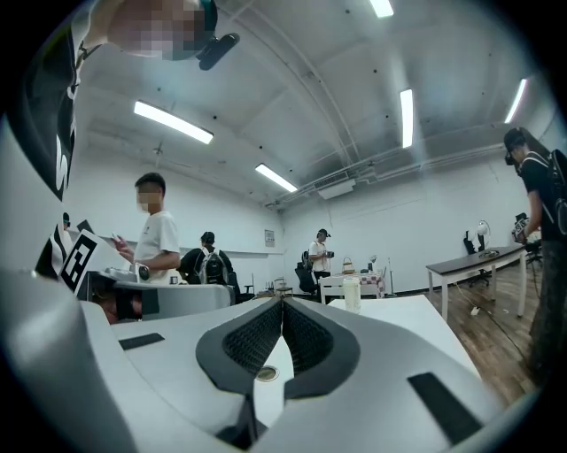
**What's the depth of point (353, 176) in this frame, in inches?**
119.0 inches.

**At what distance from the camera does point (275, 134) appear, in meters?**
2.278 meters.

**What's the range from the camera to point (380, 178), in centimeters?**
267.7 centimeters.

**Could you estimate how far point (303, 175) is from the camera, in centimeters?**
353.1 centimeters.

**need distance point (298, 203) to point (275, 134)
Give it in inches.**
104.0 inches.

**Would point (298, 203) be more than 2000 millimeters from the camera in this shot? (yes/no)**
Yes.

